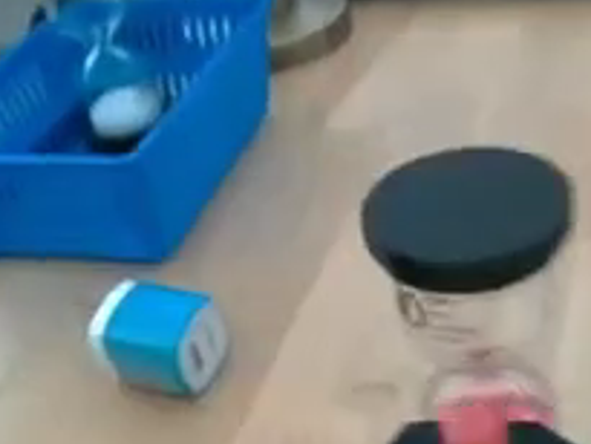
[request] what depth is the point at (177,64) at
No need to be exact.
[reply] It's 47cm away.
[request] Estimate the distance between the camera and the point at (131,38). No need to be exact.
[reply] Its depth is about 46cm.
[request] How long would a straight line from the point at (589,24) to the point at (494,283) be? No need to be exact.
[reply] About 33cm.
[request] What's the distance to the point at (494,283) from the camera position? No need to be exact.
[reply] Maybe 19cm.
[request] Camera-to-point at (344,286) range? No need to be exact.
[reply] It's about 34cm away.
